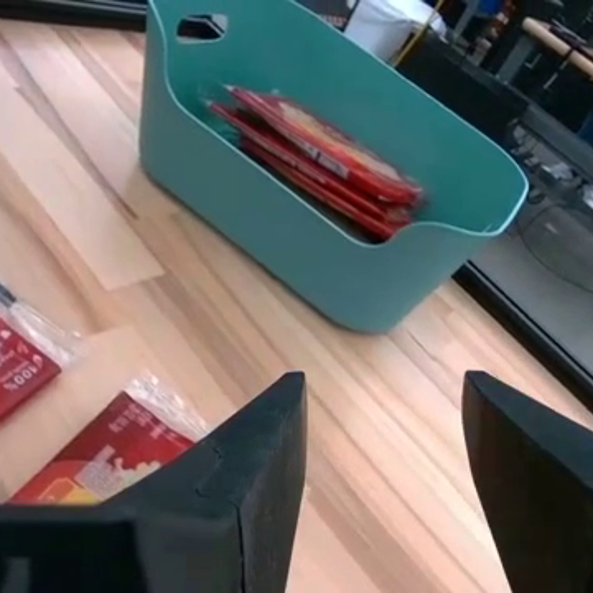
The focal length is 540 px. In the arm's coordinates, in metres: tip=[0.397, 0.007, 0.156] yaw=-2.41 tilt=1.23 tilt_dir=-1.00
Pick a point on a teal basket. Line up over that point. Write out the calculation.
Teal basket: pixel (310, 223)
Going straight down, the gripper lands: below the picture
Gap right in the picture ≈ 0.015 m
Gap up in the picture ≈ 0.214 m
Picture right, in the arm's axes = (cos(yaw), sin(yaw)) = (cos(-2.41), sin(-2.41)) = (-0.744, -0.668)
Picture up, in the arm's axes = (-sin(yaw), cos(yaw)) = (0.668, -0.744)
Move = gap right × picture right + gap up × picture up = 0.015 × (-0.744, -0.668) + 0.214 × (0.668, -0.744) = (0.132, -0.169) m
Goal = tip + move = (0.397, 0.007) + (0.132, -0.169) = (0.529, -0.162) m
Distance to move = √(0.132² + (-0.169)²) = 0.214 m
Lined up before the move (within 0.02 m)? 0.214 ≥ 0.02, so no
